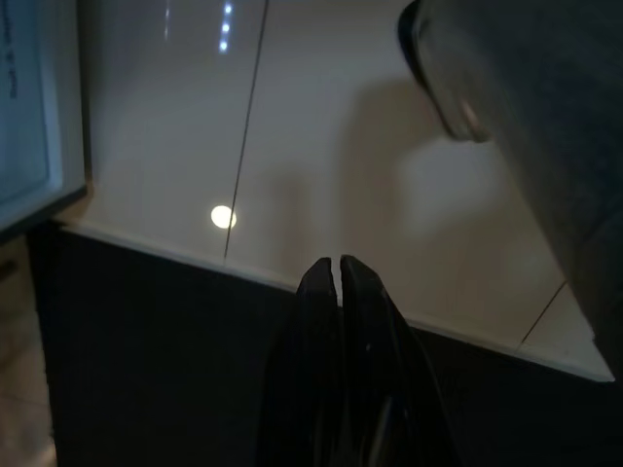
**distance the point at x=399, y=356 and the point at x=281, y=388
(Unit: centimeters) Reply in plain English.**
Somewhere around 2.2cm.

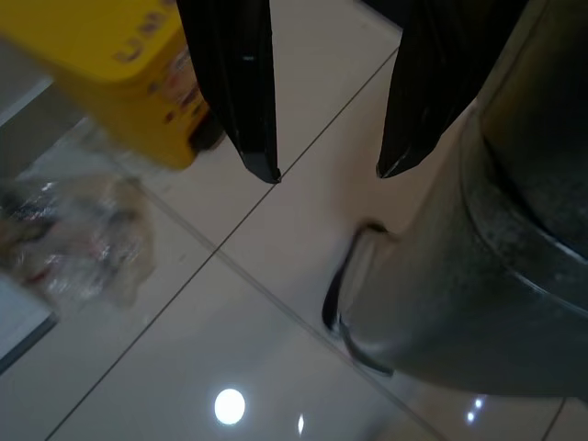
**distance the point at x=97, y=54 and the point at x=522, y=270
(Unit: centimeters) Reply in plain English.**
Somewhere around 41.8cm.

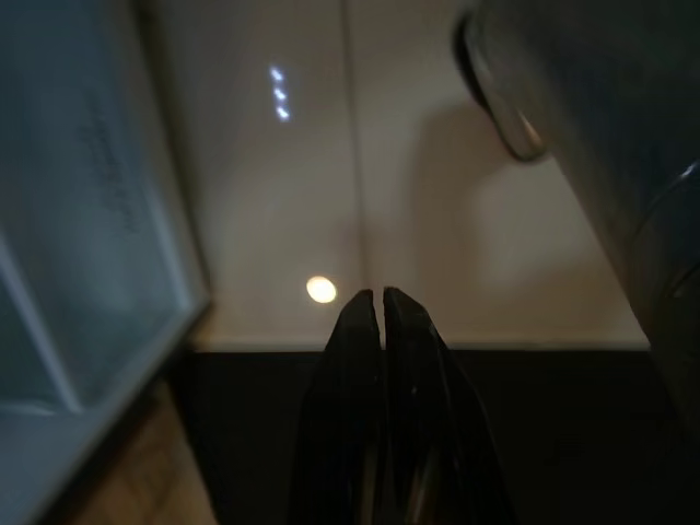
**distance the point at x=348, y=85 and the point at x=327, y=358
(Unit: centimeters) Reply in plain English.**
Somewhere around 52.3cm.

